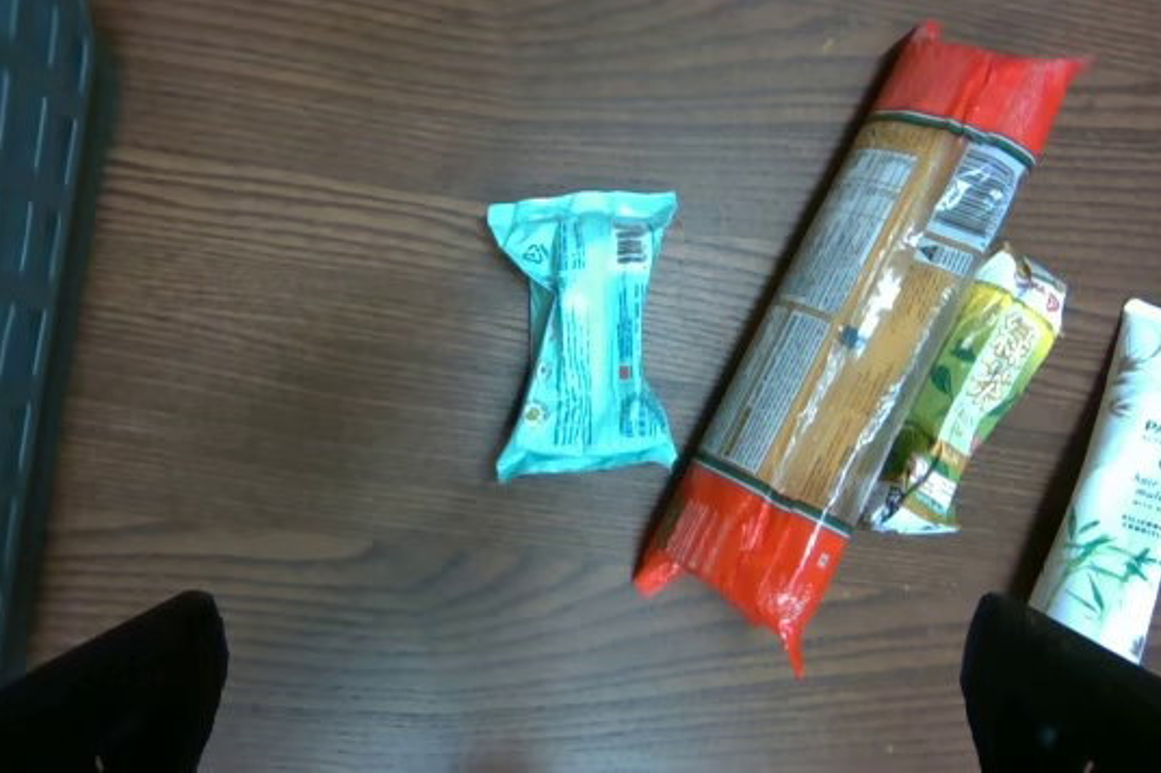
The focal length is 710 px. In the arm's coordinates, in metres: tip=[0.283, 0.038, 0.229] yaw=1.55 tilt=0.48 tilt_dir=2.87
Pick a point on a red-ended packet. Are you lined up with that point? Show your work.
Red-ended packet: pixel (770, 499)
Where the gripper would land: (516, 464)
Error right in the picture ~ 0.106 m
Error up in the picture ~ -0.013 m
Picture right, in the arm's axes = (cos(yaw), sin(yaw)) = (cos(1.55), sin(1.55)) = (0.021, 1.000)
Picture up, in the arm's axes = (-sin(yaw), cos(yaw)) = (-1.000, 0.021)
Move = error right * picture right + error up * picture up = 0.106 * (0.021, 1.000) + (-0.013) * (-1.000, 0.021) = (0.015, 0.106) m
Target = tip + move = (0.283, 0.038) + (0.015, 0.106) = (0.298, 0.144) m
Distance to move = sqrt(0.015**2 + 0.106**2) = 0.107 m
Lined up (within 0.02 m)? 0.107 >= 0.02, so no
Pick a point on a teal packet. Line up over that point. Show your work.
Teal packet: pixel (577, 239)
Where the gripper would land: (516, 464)
Error right in the picture ~ 0.025 m
Error up in the picture ~ 0.098 m
Picture right, in the arm's axes = (cos(yaw), sin(yaw)) = (cos(1.55), sin(1.55)) = (0.021, 1.000)
Picture up, in the arm's axes = (-sin(yaw), cos(yaw)) = (-1.000, 0.021)
Move = error right * picture right + error up * picture up = 0.025 * (0.021, 1.000) + 0.098 * (-1.000, 0.021) = (-0.097, 0.027) m
Target = tip + move = (0.283, 0.038) + (-0.097, 0.027) = (0.186, 0.065) m
Distance to move = sqrt((-0.097)**2 + 0.027**2) = 0.101 m
Already lined up (within 0.02 m)? 0.101 >= 0.02, so no
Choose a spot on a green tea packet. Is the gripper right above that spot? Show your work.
Green tea packet: pixel (997, 347)
Where the gripper would land: (516, 464)
Error right in the picture ~ 0.211 m
Error up in the picture ~ 0.053 m
Picture right, in the arm's axes = (cos(yaw), sin(yaw)) = (cos(1.55), sin(1.55)) = (0.021, 1.000)
Picture up, in the arm's axes = (-sin(yaw), cos(yaw)) = (-1.000, 0.021)
Move = error right * picture right + error up * picture up = 0.211 * (0.021, 1.000) + 0.053 * (-1.000, 0.021) = (-0.049, 0.212) m
Target = tip + move = (0.283, 0.038) + (-0.049, 0.212) = (0.234, 0.250) m
Distance to move = sqrt((-0.049)**2 + 0.212**2) = 0.218 m
Lined up (within 0.02 m)? 0.218 >= 0.02, so no
